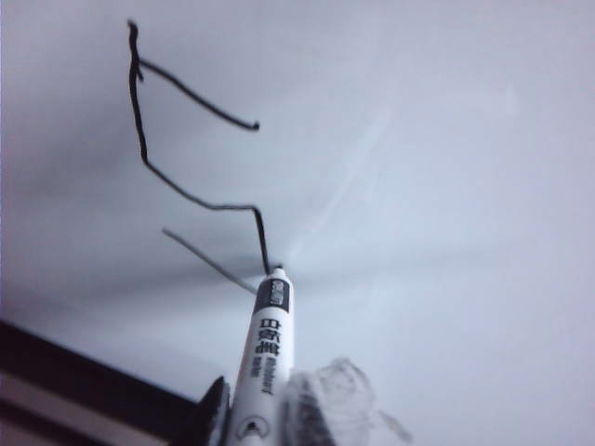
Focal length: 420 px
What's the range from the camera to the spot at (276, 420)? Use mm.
roughly 81 mm
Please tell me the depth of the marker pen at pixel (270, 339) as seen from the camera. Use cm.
roughly 11.9 cm
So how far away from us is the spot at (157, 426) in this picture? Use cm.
roughly 34.5 cm
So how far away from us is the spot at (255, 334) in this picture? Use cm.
roughly 12.3 cm
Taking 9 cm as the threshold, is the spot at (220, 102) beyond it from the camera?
yep
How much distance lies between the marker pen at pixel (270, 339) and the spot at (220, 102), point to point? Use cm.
roughly 8.7 cm
